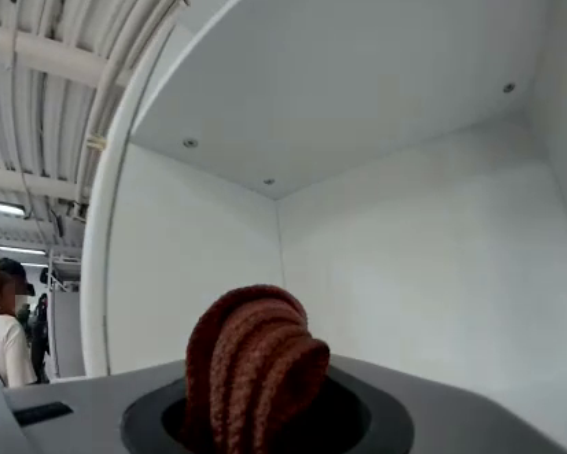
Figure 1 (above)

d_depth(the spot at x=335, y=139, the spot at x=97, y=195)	3.4 inches
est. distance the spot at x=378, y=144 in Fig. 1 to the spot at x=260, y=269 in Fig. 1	8.9 inches
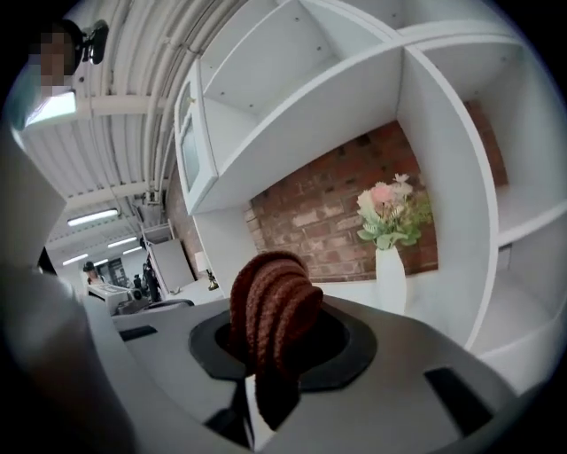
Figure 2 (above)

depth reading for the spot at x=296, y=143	10.8 inches
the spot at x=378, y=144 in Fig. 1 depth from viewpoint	9.6 inches
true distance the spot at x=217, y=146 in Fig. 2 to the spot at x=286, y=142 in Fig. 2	7.8 inches
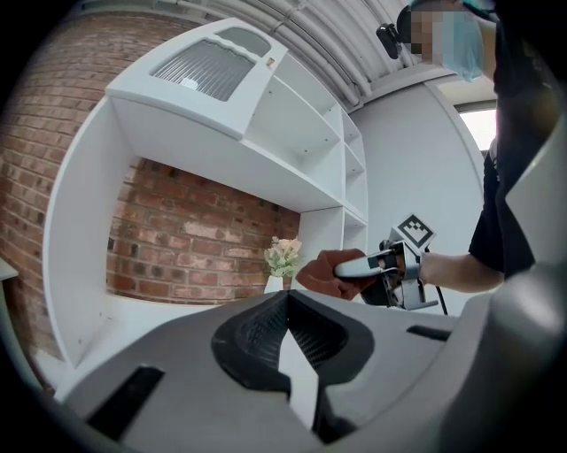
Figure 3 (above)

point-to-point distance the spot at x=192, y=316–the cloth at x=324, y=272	7.5 inches
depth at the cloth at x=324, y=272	8.2 inches
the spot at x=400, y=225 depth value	7.6 inches
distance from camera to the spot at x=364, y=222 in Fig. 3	24.7 inches
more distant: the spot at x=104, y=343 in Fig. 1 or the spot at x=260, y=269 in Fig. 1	the spot at x=260, y=269 in Fig. 1
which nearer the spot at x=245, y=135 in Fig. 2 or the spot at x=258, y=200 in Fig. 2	the spot at x=245, y=135 in Fig. 2
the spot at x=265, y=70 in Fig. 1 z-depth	5.9 inches
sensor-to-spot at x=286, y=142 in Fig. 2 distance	10.0 inches
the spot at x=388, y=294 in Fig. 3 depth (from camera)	7.6 inches
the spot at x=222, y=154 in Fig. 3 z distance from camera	10.8 inches
